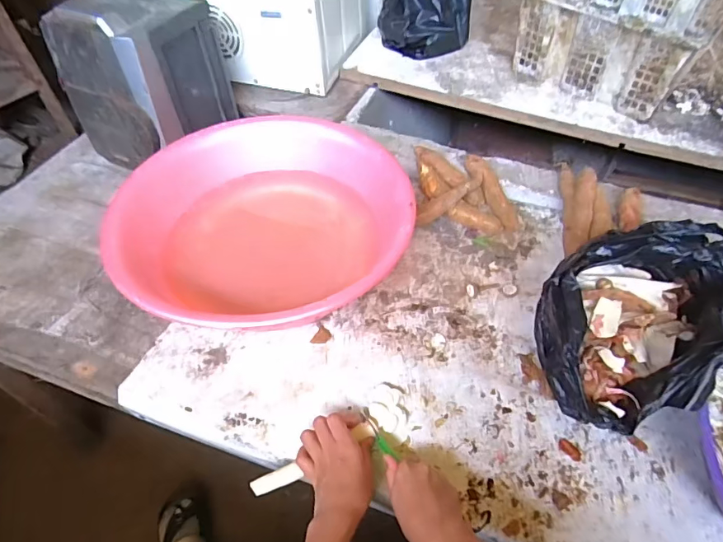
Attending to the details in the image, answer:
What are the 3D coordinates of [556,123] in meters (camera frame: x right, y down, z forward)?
(0.378, -0.280, 0.897)

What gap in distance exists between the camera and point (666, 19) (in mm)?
1106

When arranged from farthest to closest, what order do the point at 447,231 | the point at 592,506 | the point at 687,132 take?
the point at 687,132, the point at 447,231, the point at 592,506

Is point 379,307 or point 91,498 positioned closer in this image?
point 379,307

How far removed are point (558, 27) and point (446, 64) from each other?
231 mm

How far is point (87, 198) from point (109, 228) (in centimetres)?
25.5

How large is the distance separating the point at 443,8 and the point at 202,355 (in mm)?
823

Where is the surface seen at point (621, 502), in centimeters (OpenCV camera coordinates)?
(29.0, 26.0, 48.9)

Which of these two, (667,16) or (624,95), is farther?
(667,16)

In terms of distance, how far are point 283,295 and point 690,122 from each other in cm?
83.5

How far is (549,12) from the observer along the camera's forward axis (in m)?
0.87

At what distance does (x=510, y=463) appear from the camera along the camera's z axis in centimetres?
52.3

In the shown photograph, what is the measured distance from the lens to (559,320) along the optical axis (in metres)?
0.52

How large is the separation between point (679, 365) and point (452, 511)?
30.8 centimetres

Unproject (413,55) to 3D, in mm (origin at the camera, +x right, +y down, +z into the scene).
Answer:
(114, -459, 1025)

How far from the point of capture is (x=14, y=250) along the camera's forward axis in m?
0.78

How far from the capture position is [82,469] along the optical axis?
114.2 centimetres

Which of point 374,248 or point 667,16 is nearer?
point 374,248

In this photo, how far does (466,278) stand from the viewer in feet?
2.33

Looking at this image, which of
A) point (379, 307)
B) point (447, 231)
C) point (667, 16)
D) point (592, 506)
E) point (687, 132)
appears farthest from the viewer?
point (667, 16)

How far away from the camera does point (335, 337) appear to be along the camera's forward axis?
644mm

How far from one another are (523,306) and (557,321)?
14.7 centimetres

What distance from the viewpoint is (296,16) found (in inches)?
34.51
